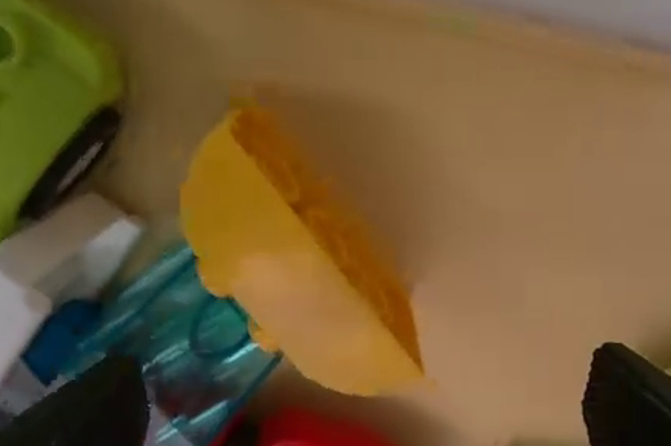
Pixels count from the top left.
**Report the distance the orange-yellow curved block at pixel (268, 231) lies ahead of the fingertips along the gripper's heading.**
1.0in

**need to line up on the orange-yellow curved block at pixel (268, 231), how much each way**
left by 0.7in, up by 0.5in

